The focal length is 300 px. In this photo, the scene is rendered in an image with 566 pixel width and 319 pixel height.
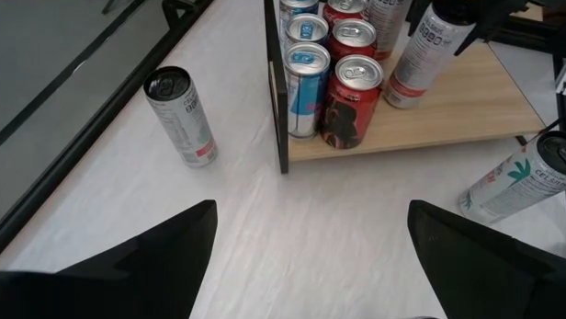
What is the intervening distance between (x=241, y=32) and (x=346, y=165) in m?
0.37

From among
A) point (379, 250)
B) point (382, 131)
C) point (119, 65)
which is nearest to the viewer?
point (379, 250)

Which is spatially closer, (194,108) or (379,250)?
(194,108)

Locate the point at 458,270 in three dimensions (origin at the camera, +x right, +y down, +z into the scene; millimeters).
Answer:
(47, 30, 79)

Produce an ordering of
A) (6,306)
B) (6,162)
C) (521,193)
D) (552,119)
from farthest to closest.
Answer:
(6,162) > (552,119) > (521,193) > (6,306)

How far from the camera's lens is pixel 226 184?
0.45 metres

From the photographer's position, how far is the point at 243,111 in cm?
51.7

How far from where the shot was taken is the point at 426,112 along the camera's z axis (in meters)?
0.46

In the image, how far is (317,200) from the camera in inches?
17.09

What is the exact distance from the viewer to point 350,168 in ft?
1.51

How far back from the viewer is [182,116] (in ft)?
1.16

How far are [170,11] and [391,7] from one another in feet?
1.56

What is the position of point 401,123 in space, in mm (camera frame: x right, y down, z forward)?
(179, -54, 446)

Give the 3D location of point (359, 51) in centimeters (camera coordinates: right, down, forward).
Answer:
(9.2, -13.0, 35.5)

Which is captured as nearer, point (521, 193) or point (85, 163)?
point (521, 193)

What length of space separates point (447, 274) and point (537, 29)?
762 mm

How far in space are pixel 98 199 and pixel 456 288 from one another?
47.7 centimetres

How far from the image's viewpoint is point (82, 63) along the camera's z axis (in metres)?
1.76

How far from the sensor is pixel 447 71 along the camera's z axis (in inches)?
19.73

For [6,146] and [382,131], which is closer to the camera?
[382,131]

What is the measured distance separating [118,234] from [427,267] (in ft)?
1.39

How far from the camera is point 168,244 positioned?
7.2 cm

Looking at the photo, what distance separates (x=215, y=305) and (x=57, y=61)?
205.5 centimetres
